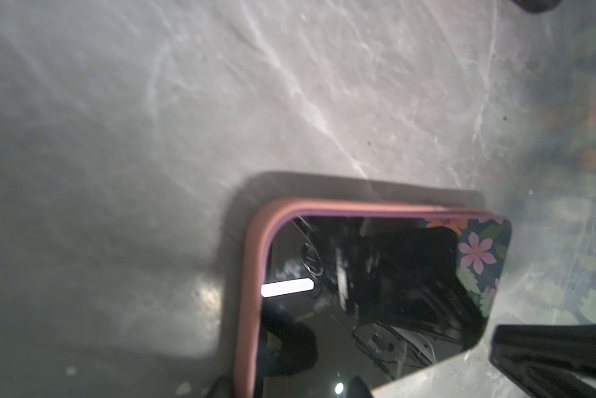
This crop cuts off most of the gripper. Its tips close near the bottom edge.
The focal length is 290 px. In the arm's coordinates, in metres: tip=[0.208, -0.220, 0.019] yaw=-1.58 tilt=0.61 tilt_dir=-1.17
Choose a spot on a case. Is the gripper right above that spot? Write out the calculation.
Case: pixel (247, 303)
Where the gripper would land: (283, 391)
Error right in the picture ≈ -0.010 m
Error up in the picture ≈ 0.031 m
Picture right, in the arm's axes = (cos(yaw), sin(yaw)) = (cos(-1.58), sin(-1.58)) = (-0.009, -1.000)
Picture up, in the arm's axes = (-sin(yaw), cos(yaw)) = (1.000, -0.009)
Move = error right · picture right + error up · picture up = -0.010 · (-0.009, -1.000) + 0.031 · (1.000, -0.009) = (0.031, 0.010) m
Target = tip + move = (0.208, -0.220) + (0.031, 0.010) = (0.239, -0.210) m
Distance to move = √(0.031² + 0.010²) = 0.033 m
Lined up (within 0.02 m)? 0.033 ≥ 0.02, so no
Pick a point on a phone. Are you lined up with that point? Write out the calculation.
Phone: pixel (364, 303)
Where the gripper would land: (283, 391)
Error right in the picture ≈ 0.035 m
Error up in the picture ≈ 0.020 m
Picture right, in the arm's axes = (cos(yaw), sin(yaw)) = (cos(-1.58), sin(-1.58)) = (-0.009, -1.000)
Picture up, in the arm's axes = (-sin(yaw), cos(yaw)) = (1.000, -0.009)
Move = error right · picture right + error up · picture up = 0.035 · (-0.009, -1.000) + 0.020 · (1.000, -0.009) = (0.020, -0.035) m
Target = tip + move = (0.208, -0.220) + (0.020, -0.035) = (0.228, -0.255) m
Distance to move = √(0.020² + (-0.035)²) = 0.040 m
Lined up (within 0.02 m)? 0.040 ≥ 0.02, so no
